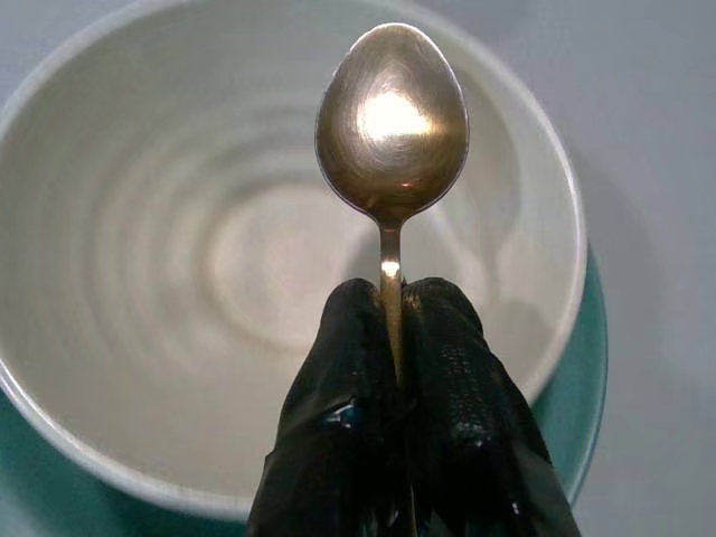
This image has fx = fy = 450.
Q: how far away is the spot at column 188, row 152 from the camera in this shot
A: 153 millimetres from the camera.
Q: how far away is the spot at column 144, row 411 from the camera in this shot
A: 116 millimetres from the camera.
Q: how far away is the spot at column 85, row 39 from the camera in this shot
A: 120 millimetres from the camera.
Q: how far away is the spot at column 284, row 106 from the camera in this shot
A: 156 millimetres from the camera.
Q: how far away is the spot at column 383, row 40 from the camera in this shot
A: 111 millimetres from the camera.
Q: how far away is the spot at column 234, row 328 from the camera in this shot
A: 153 millimetres from the camera.
